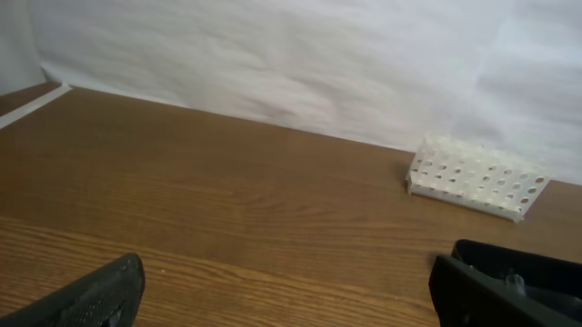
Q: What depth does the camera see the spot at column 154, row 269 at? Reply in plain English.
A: Estimated at 29.0 cm.
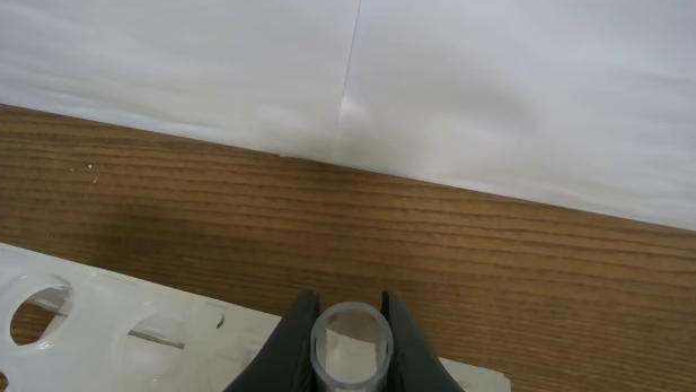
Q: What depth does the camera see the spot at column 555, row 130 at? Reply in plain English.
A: Estimated at 22.8 cm.
